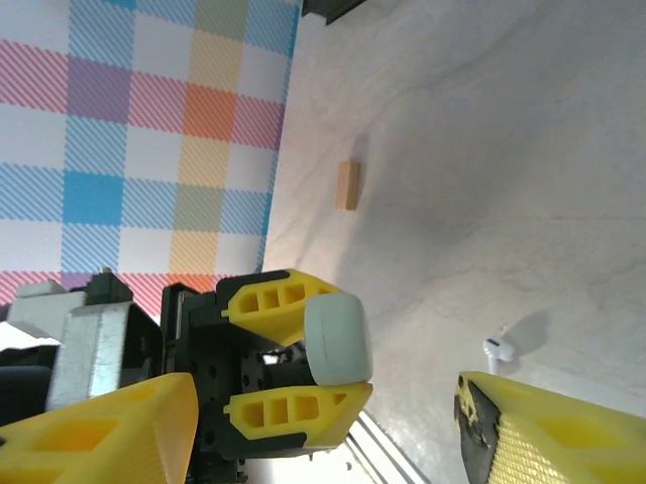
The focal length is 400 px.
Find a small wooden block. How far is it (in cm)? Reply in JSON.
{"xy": [348, 168], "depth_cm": 47.9}
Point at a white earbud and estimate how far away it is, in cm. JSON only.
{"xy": [497, 348], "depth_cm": 28.9}
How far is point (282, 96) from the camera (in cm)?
75.5
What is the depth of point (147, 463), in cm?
6.9
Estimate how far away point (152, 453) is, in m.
0.070
